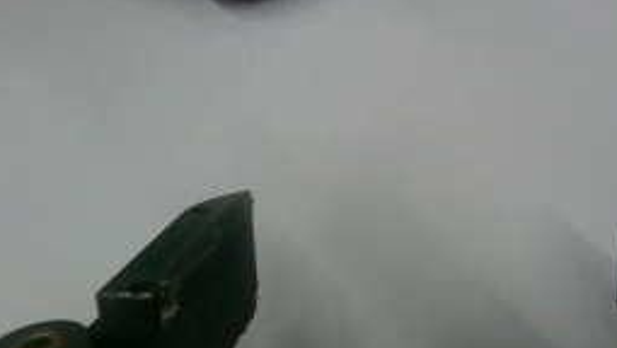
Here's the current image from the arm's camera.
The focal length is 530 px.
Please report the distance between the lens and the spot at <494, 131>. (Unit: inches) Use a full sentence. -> Relative to the camera, the spot at <494, 131> sits at a depth of 6.1 inches.
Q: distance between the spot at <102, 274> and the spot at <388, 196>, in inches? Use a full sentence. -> A straight line from the spot at <102, 274> to the spot at <388, 196> would be 2.8 inches long.
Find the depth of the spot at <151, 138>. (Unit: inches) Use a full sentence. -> The distance from the camera to the spot at <151, 138> is 6.2 inches.
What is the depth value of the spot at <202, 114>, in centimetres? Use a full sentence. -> The spot at <202, 114> sits 16.3 centimetres from the camera.
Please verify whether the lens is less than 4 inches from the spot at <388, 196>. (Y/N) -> N
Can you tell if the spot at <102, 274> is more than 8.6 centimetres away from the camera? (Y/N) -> Y
